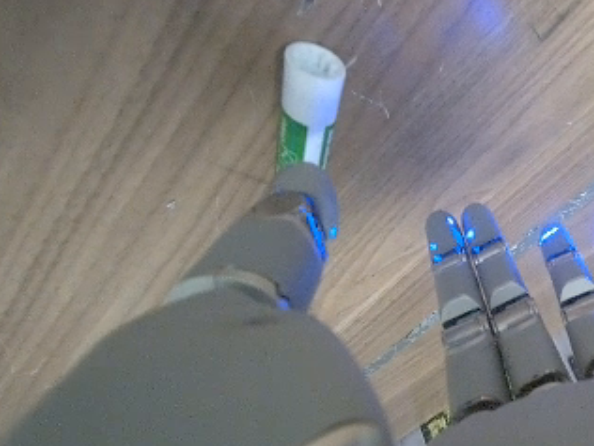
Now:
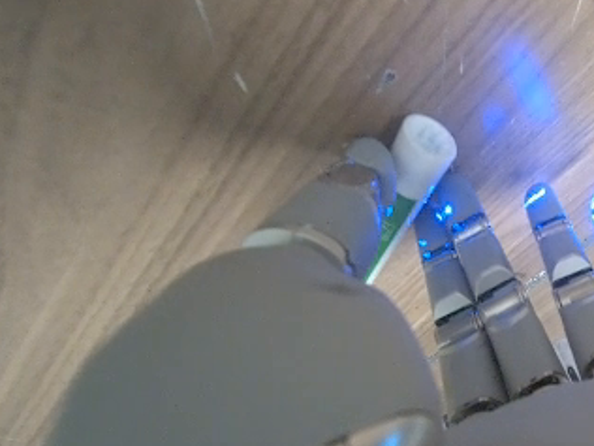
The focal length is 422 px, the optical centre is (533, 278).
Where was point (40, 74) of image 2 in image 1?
out of view
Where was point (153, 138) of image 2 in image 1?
[81, 29]
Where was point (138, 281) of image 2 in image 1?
[76, 190]
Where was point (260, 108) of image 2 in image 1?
[184, 13]
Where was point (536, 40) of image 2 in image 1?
out of view
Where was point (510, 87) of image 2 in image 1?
[433, 29]
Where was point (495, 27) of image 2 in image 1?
out of view
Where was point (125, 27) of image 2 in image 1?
out of view
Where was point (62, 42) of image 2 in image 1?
out of view
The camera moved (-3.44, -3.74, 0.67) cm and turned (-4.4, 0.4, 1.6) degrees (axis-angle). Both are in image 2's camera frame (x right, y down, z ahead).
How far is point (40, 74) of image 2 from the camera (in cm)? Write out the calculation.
In image 1: out of view, so can't triangulate
Depth by eye ≈ 8.6 cm
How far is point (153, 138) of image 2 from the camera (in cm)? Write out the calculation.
In image 1: (81, 29)
Lens distortion: small, but non-square pixels can throw off triangulation
Depth by eye ≈ 10.7 cm
